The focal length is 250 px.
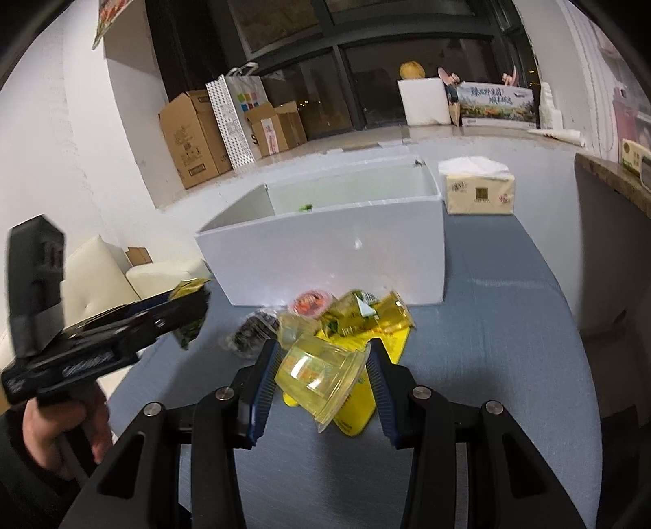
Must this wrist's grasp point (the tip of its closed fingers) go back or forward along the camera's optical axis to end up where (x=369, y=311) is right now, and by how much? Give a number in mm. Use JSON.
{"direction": "forward", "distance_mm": 93}

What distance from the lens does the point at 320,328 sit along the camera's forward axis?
24.9 cm

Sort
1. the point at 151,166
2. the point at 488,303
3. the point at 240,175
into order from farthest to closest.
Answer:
the point at 151,166 > the point at 240,175 > the point at 488,303

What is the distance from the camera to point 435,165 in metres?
0.469

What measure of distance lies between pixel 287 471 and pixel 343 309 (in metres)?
0.149

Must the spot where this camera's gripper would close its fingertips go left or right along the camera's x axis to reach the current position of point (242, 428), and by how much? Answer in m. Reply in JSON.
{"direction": "left", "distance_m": 0.025}

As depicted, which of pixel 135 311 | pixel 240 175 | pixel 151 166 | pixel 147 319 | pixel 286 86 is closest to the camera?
pixel 147 319

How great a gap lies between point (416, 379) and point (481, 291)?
0.135 m

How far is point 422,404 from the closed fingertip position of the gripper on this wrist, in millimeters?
69

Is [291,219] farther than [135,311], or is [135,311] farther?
[291,219]

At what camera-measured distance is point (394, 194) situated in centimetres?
38.0

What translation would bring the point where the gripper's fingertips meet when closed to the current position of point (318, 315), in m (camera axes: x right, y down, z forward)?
(-0.003, -0.003, 0.116)

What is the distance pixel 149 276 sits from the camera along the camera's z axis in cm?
95.5

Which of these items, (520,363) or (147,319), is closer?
(147,319)

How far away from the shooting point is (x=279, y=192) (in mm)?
436

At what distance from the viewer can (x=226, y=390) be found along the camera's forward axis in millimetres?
76

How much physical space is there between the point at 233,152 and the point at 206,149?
115mm

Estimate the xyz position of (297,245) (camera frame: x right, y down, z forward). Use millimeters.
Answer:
(-24, -36, 250)

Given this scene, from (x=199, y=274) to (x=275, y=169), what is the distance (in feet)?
1.683

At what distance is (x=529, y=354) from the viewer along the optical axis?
162 mm

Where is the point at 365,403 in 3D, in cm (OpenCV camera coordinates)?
(3.5, 9.5, 17.7)

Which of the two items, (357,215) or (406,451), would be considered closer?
(406,451)

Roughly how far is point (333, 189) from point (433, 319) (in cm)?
27.5

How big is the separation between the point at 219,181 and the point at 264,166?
171mm

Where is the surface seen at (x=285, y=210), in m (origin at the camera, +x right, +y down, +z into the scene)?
(-0.066, -0.133, 0.458)

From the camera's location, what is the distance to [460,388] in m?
0.169

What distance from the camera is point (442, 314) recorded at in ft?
0.774
